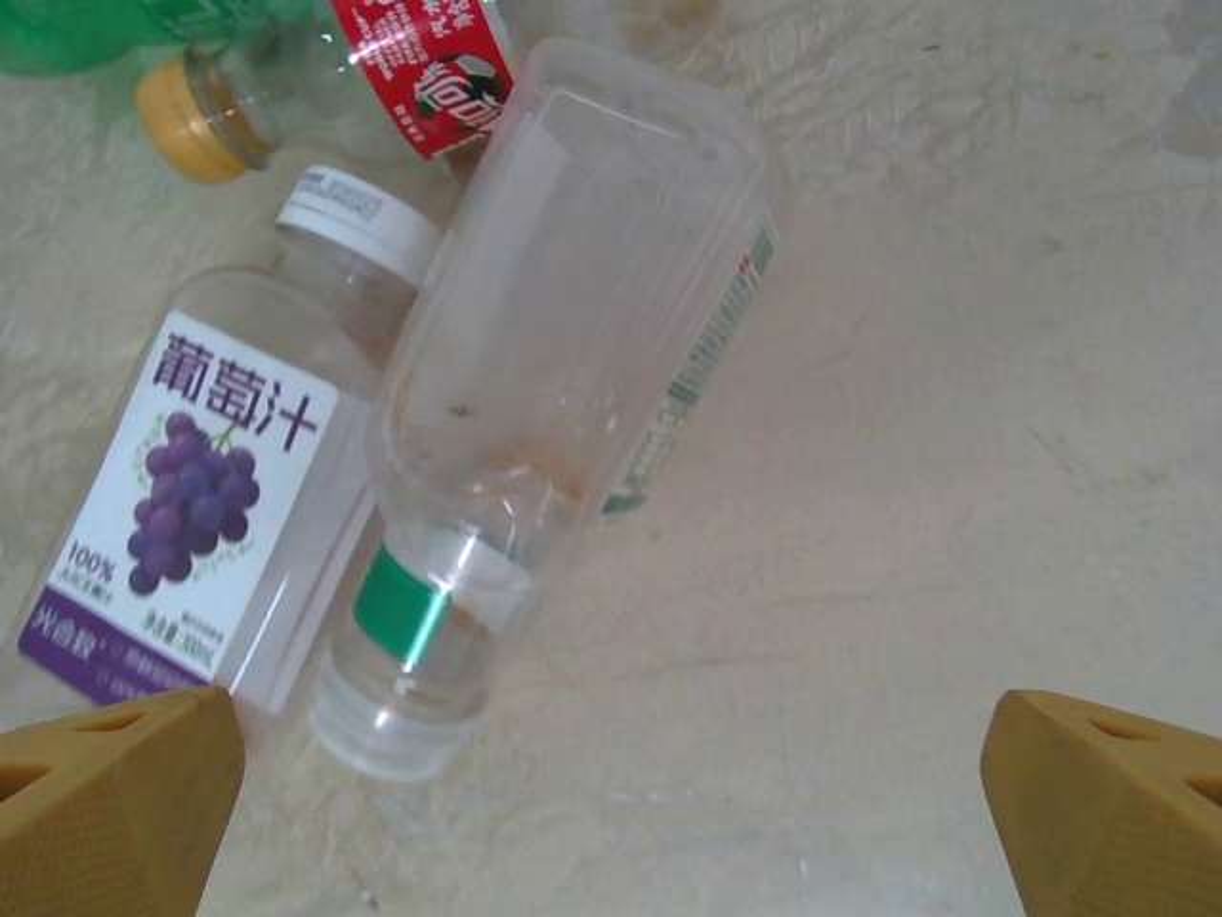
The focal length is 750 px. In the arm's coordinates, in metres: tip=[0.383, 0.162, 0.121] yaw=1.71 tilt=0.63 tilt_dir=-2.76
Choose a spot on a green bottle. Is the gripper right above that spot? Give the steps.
Green bottle: at (48, 37)
Where the gripper would land: (683, 638)
Gap right in the image ≈ -0.182 m
Gap up in the image ≈ 0.171 m
Image right, in the arm's axes = (cos(yaw), sin(yaw)) = (cos(1.71), sin(1.71)) = (-0.139, 0.990)
Image up, in the arm's axes = (-sin(yaw), cos(yaw)) = (-0.990, -0.139)
Move = gap right × image right + gap up × image up = -0.182 × (-0.139, 0.990) + 0.171 × (-0.990, -0.139) = (-0.144, -0.204) m
New position = tip + move = (0.383, 0.162) + (-0.144, -0.204) = (0.239, -0.042) m
Distance to move = √((-0.144)² + (-0.204)²) = 0.250 m
Lined up (within 0.02 m)? 0.250 ≥ 0.02, so no
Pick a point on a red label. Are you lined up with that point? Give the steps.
Red label: at (434, 65)
Where the gripper would land: (683, 638)
Gap right in the image ≈ -0.051 m
Gap up in the image ≈ 0.132 m
Image right, in the arm's axes = (cos(yaw), sin(yaw)) = (cos(1.71), sin(1.71)) = (-0.139, 0.990)
Image up, in the arm's axes = (-sin(yaw), cos(yaw)) = (-0.990, -0.139)
Move = gap right × image right + gap up × image up = -0.051 × (-0.139, 0.990) + 0.132 × (-0.990, -0.139) = (-0.124, -0.069) m
New position = tip + move = (0.383, 0.162) + (-0.124, -0.069) = (0.259, 0.093) m
Distance to move = √((-0.124)² + (-0.069)²) = 0.142 m
Lined up (within 0.02 m)? 0.142 ≥ 0.02, so no
